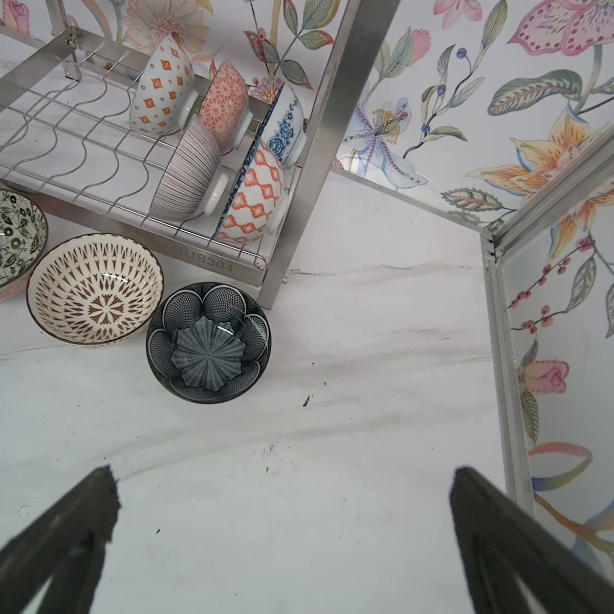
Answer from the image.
Prompt: Side of the dark grey-blue bowl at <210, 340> with respect to the end effector: left or right?
Response: I'd say left.

Prompt: What is the projected distance from the fingertips to the dark grey-blue bowl along the approach direction? [inches]
Response: 9.5 in in the pointing direction.

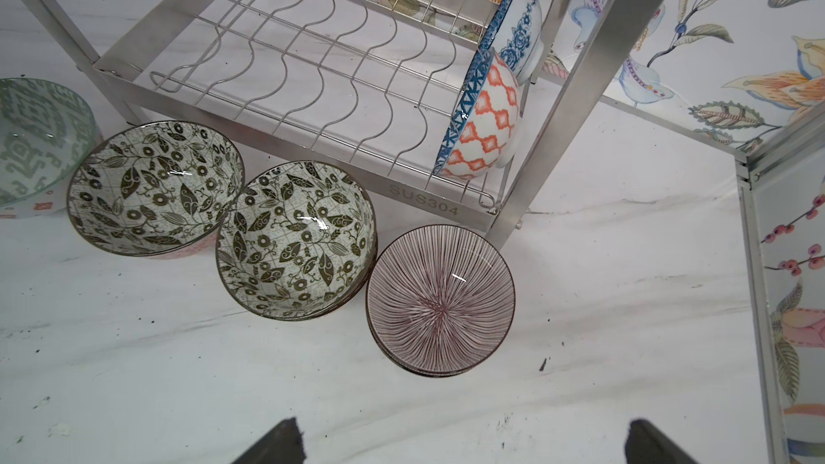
Prompt: Side of the bowl at <157, 184> with respect to the end effector: left or right?
Response: I'd say left.

Prompt: What is the projected distance from the fingertips to the bowl at <157, 184> along the approach direction? [inches]
Response: 9.2 in in the pointing direction.

